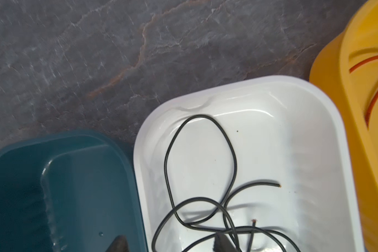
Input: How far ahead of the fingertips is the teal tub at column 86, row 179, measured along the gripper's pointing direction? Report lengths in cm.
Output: 13.3
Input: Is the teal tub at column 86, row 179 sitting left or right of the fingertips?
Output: left
